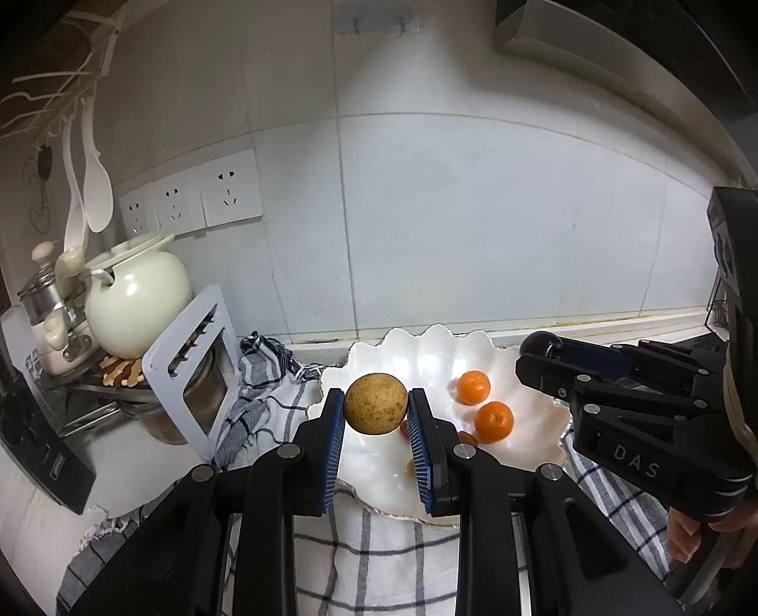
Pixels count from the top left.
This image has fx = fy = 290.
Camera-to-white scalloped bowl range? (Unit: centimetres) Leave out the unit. 40.4
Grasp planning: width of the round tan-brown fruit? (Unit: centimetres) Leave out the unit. 2.5
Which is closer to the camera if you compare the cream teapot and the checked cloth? checked cloth
